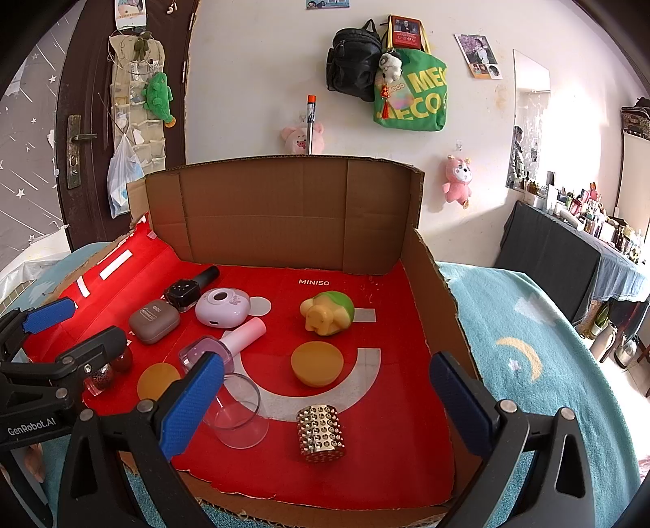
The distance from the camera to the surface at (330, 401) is 15.9 cm.
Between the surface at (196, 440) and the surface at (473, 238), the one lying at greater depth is the surface at (473, 238).
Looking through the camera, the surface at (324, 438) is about 11.5 cm away.
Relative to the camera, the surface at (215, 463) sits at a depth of 11.0 cm.
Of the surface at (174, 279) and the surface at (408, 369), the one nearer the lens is the surface at (408, 369).
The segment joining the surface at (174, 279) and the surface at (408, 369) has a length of 28.8 cm.
